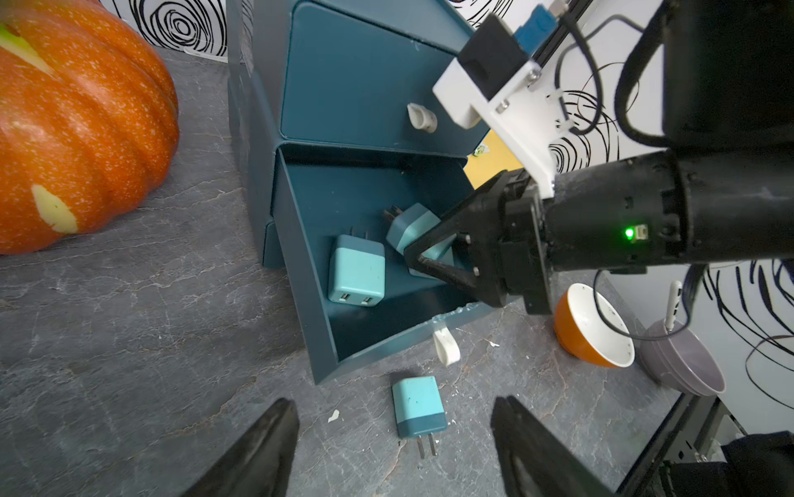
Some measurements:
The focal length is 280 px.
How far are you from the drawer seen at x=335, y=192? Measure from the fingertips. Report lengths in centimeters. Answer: 21.4 cm
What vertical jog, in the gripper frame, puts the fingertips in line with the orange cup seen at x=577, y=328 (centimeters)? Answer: 16.6 cm down
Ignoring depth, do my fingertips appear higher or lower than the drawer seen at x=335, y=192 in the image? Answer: lower
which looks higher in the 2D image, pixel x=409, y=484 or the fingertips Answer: the fingertips
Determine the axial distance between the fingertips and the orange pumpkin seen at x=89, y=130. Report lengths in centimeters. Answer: 13.2 cm
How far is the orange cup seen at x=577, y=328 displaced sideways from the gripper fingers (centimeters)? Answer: 24.6 cm right
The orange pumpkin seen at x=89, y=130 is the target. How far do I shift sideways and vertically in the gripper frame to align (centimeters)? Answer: 19.8 cm left, 7.3 cm up
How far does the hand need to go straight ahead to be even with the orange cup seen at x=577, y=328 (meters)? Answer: 0.225 m
